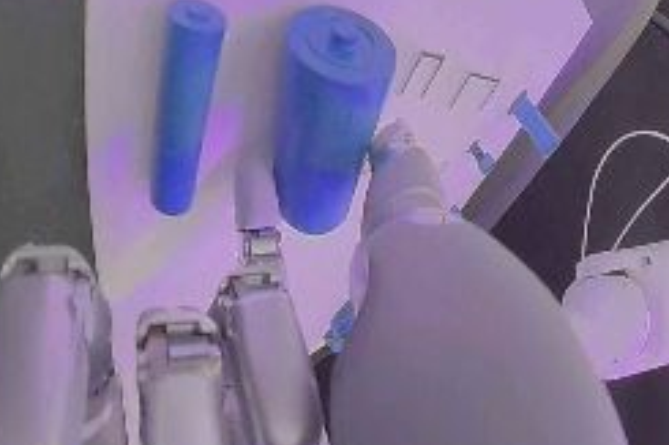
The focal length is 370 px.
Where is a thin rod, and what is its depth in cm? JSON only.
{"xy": [187, 102], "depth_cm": 8.1}
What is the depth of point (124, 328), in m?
0.147
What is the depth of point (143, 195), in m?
0.107
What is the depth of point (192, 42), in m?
0.072
